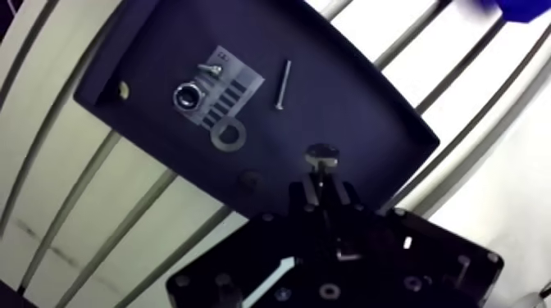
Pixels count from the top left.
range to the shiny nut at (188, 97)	7.5 inches
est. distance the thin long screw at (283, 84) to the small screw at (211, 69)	1.8 inches
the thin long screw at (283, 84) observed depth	7.6 inches
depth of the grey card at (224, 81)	7.6 inches
